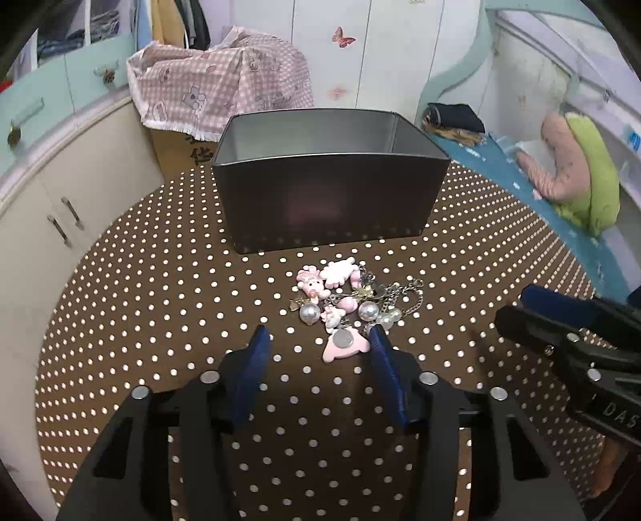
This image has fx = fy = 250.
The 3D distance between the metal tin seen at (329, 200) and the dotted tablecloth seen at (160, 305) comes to 4.9 in.
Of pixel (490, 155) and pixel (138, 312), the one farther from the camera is pixel (490, 155).
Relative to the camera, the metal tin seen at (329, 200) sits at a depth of 5.6 in.
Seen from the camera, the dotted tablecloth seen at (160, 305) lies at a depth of 5.3 in.
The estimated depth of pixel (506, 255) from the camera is 6.9 in.
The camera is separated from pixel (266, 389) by 4.3 in.
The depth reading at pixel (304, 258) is 6.4 in.
